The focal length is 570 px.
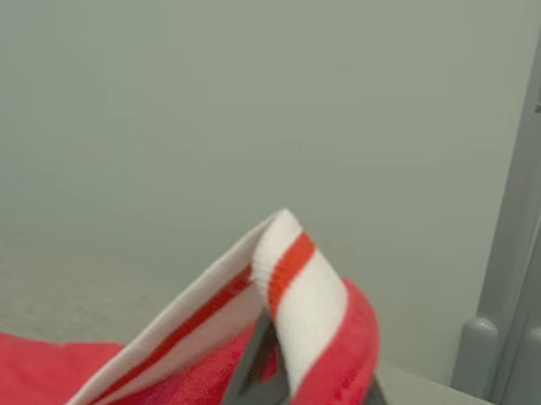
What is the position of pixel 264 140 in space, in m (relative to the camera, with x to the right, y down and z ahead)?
(-0.006, -0.073, 0.690)

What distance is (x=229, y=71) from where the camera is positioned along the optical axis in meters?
0.684

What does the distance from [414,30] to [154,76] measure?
34.3 centimetres

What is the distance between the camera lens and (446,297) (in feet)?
2.082

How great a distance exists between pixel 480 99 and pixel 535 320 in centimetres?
24.7

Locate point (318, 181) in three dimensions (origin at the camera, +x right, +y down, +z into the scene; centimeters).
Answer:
(5.7, -2.3, 67.0)

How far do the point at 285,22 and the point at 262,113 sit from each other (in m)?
0.105

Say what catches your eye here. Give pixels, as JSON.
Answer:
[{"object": "garment", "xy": [307, 301]}]

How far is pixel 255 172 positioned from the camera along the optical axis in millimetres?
714

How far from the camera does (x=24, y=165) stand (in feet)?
3.174

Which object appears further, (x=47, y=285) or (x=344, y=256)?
(x=344, y=256)

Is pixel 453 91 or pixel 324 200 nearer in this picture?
pixel 453 91

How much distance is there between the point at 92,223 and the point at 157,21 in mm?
363

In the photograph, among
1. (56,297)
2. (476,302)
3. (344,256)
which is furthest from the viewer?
(344,256)

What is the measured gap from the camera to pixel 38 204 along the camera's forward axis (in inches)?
38.96

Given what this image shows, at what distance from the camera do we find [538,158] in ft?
1.768

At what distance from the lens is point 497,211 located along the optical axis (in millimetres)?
571

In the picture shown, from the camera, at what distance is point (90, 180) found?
0.894m
